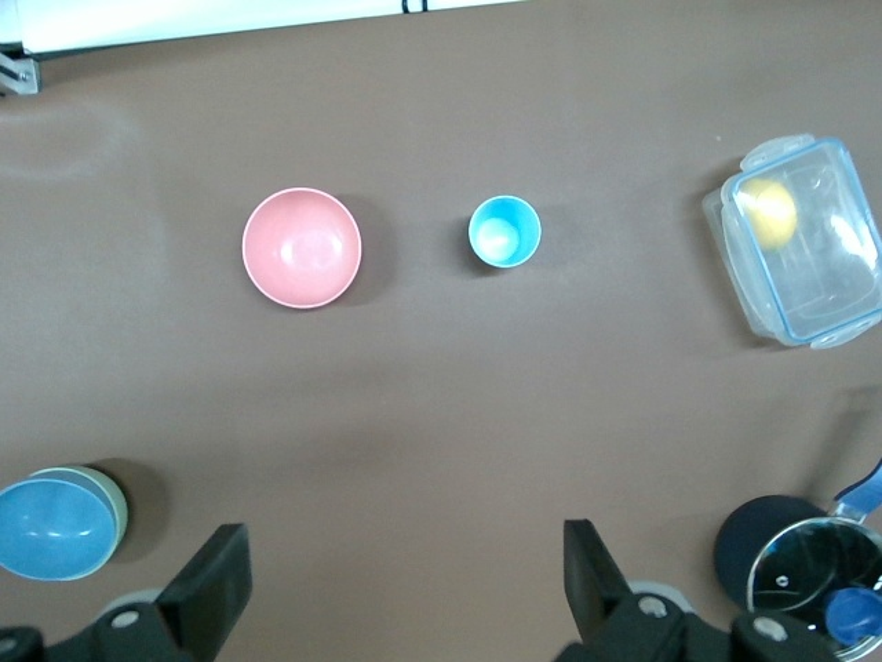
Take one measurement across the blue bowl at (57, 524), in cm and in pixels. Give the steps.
True size ≈ 11.9 cm
Edge pixels: (59, 479), (59, 579)
Size in pixels = 579 - 479 = 100 px
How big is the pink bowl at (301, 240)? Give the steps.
True size ≈ 13.8 cm
Edge pixels: (301, 188), (301, 308)
Size in pixels = 308 - 188 = 120 px
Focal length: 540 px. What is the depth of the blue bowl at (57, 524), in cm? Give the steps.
Distance = focal length · true size / size in pixels = 540 · 11.9 / 100 = 64.3 cm
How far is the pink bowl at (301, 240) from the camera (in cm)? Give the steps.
Distance = focal length · true size / size in pixels = 540 · 13.8 / 120 = 62.1 cm
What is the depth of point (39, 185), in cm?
64.7
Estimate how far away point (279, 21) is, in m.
0.630
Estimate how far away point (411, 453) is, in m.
0.667
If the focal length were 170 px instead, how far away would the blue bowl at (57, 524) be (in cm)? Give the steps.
Distance = focal length · true size / size in pixels = 170 · 11.9 / 100 = 20.2 cm
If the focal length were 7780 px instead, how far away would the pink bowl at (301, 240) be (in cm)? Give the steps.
Distance = focal length · true size / size in pixels = 7780 · 13.8 / 120 = 894.7 cm
